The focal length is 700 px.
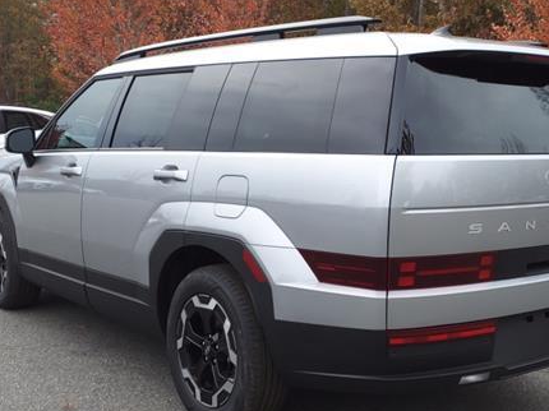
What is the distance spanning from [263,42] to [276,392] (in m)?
1.76

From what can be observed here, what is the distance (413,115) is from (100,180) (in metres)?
2.14

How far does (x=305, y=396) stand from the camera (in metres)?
3.90

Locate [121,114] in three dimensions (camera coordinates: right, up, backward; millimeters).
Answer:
(-930, 555, -4351)

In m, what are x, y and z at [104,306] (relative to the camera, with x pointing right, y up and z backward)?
(-1.04, -0.62, -4.30)

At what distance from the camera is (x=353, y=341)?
2770mm

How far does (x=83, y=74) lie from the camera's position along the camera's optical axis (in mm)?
19075

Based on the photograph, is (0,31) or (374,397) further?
(0,31)

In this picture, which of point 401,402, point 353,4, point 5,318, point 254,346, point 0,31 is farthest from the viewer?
point 0,31

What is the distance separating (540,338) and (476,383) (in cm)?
41

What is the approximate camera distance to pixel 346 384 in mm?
2858

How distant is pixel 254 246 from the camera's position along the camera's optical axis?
3.05 meters

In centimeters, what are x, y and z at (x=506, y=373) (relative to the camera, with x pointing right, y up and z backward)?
(98, -71, -290)

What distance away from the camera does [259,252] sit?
3024 mm

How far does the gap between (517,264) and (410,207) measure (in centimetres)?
62

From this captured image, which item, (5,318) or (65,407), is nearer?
(65,407)

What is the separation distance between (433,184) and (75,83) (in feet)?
71.9

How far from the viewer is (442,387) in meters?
2.84

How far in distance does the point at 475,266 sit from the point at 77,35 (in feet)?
50.6

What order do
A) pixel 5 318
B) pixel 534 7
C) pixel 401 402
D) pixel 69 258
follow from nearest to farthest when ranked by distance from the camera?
1. pixel 401 402
2. pixel 69 258
3. pixel 5 318
4. pixel 534 7

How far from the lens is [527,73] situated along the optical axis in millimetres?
3163

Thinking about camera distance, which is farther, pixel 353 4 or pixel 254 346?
pixel 353 4

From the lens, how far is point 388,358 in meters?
2.74
